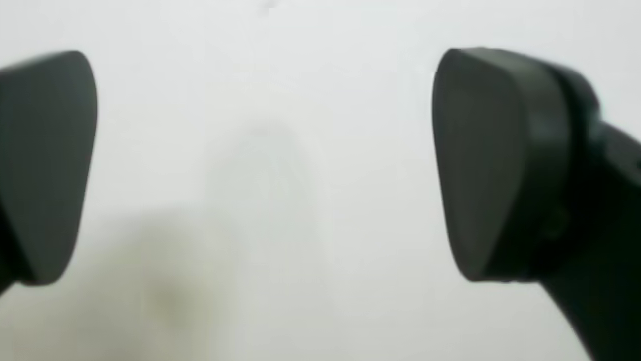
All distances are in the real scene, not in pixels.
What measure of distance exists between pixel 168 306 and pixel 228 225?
0.03 meters

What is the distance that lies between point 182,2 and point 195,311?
0.355 feet

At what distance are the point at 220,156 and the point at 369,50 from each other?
62mm

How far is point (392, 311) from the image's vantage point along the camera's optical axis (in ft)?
0.57

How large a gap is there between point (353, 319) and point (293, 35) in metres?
0.10

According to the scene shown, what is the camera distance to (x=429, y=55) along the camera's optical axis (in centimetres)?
18.4

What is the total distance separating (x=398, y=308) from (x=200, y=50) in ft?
0.35

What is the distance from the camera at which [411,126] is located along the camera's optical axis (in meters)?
0.18

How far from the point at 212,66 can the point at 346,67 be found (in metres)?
0.05

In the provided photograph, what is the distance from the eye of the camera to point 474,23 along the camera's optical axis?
187 millimetres

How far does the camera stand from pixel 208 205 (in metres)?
0.18

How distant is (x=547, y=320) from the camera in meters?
0.17

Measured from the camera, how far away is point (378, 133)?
181mm

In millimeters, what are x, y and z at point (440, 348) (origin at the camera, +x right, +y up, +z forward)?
(35, -50, 173)

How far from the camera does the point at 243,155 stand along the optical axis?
18.0cm

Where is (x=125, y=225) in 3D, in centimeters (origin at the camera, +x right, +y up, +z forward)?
(-6.4, -1.5, 17.7)

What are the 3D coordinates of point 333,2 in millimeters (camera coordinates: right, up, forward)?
(4, 64, 189)

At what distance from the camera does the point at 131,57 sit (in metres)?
0.19
